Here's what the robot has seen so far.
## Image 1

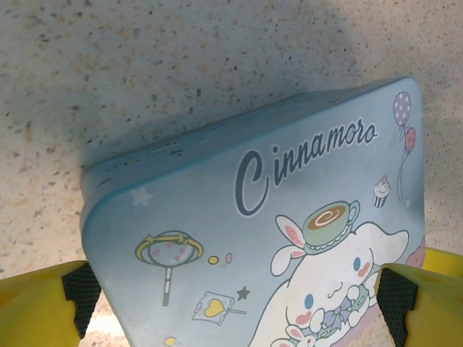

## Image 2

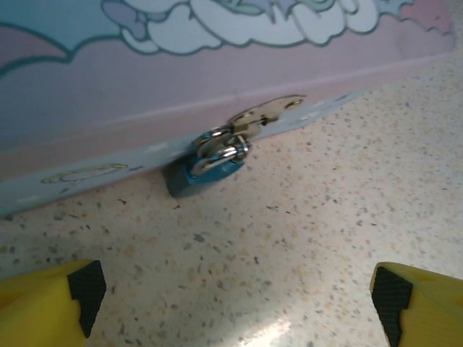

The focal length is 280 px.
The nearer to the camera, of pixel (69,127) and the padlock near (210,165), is pixel (69,127).
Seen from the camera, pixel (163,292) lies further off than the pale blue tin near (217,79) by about 5.7 centimeters.
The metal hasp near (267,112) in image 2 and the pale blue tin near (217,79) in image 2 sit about 2.3 centimeters from each other.
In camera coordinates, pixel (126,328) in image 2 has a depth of 10.0 centimeters.
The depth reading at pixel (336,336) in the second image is 13.8 centimeters.
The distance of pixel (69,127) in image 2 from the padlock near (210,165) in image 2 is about 5.2 centimeters.
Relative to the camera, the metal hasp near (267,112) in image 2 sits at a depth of 7.1 centimeters.
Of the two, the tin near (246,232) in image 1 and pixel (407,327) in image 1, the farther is the tin near (246,232) in image 1.
